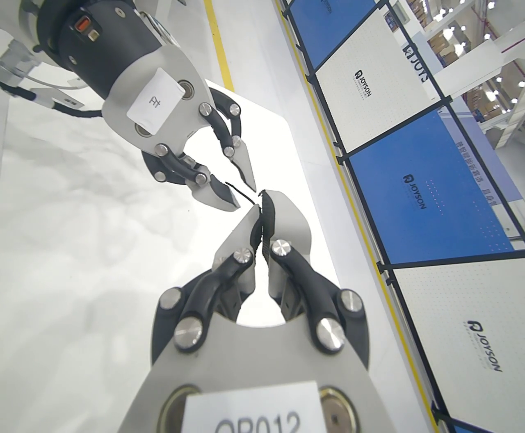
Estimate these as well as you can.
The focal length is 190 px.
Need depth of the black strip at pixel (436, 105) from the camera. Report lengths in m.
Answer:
1.768 m
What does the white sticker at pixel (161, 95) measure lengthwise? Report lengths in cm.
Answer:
3.9 cm
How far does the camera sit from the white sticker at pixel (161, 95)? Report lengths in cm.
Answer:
12.3 cm
